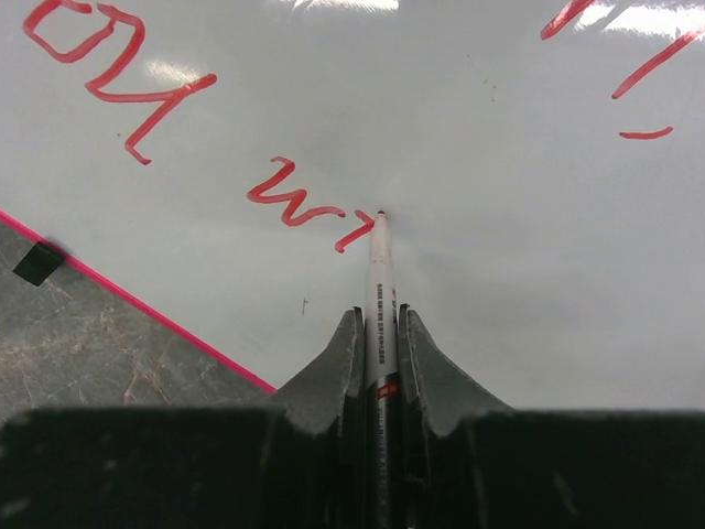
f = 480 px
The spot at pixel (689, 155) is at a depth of 149 mm.
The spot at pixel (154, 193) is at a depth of 204 mm.
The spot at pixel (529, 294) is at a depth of 196 mm.
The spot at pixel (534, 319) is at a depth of 203 mm.
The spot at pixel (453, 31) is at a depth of 142 mm.
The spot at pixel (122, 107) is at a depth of 182 mm.
